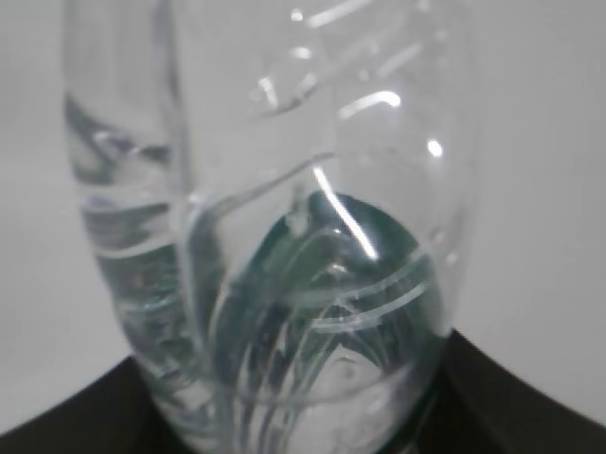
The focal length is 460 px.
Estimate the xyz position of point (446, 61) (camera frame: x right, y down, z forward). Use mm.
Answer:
(112, -118, 371)

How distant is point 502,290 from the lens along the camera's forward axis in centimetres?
40.7

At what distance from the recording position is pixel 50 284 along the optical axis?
0.275 metres

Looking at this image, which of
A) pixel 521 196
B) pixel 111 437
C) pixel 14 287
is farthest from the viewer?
pixel 521 196

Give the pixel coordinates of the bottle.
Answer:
(276, 235)

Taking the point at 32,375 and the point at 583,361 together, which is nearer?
the point at 32,375

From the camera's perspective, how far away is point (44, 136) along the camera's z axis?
269mm

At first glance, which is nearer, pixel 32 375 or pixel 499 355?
pixel 32 375

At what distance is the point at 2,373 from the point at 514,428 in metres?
0.269

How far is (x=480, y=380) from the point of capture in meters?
0.077

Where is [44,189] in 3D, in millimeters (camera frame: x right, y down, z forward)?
(-150, -12, 270)

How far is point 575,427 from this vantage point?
63 millimetres

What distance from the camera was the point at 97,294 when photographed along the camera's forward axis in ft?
1.025

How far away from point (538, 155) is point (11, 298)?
0.399m

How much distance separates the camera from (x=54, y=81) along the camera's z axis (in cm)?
27.5

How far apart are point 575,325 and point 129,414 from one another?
43.2cm

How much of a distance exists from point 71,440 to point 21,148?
237mm

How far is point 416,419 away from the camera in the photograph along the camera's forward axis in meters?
0.097
